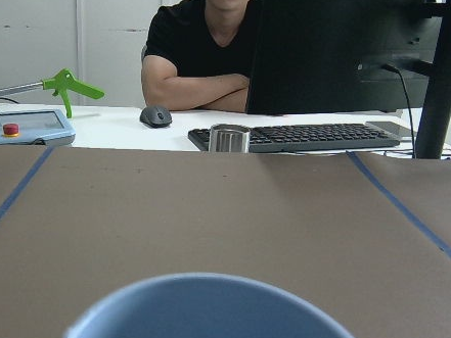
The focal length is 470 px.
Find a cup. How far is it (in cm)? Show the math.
Position in the image: (229, 138)
Endpoints: (210, 137), (249, 137)
Span in the image = 249 − 210 = 39 px
Physical span ≈ 5.5 cm
Distance = focal length × physical span ÷ span in the image = 470 × 5.5 ÷ 39 = 66.3 cm
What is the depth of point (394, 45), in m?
0.716
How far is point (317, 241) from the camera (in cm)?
41.4
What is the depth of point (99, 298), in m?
0.327
